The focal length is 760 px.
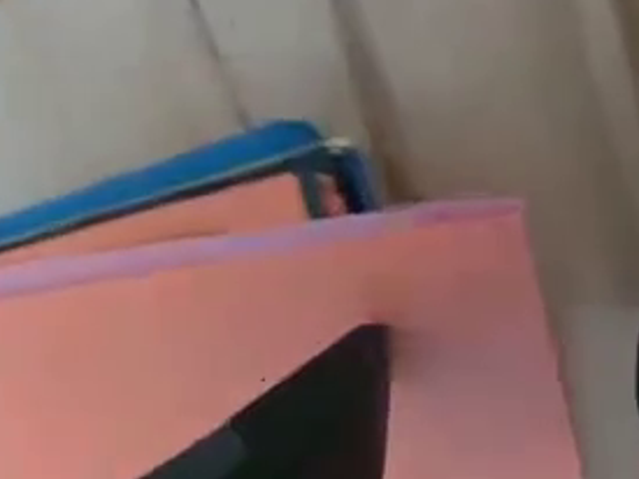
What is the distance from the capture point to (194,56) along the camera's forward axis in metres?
0.12

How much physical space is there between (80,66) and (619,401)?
103 millimetres

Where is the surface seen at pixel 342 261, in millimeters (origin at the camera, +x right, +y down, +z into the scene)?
(4, 3, 112)

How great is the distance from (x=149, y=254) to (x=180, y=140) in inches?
0.74

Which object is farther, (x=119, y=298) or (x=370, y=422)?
(x=119, y=298)

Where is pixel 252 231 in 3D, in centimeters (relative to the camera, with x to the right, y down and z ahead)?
(-1.0, -0.1, 11.8)

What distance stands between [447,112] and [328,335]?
0.04 meters

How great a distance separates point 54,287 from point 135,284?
0.58 inches

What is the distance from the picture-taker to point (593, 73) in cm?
10.5

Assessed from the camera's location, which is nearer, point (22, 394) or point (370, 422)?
point (370, 422)

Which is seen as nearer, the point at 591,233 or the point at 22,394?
the point at 591,233

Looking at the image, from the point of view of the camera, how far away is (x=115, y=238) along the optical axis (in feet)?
0.42

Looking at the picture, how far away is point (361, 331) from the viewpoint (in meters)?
0.10

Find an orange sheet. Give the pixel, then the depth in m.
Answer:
(56, 403), 0.133 m

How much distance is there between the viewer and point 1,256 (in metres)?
0.14

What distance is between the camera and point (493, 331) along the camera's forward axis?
0.11m

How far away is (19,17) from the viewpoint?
0.417 ft

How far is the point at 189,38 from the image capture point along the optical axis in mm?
121
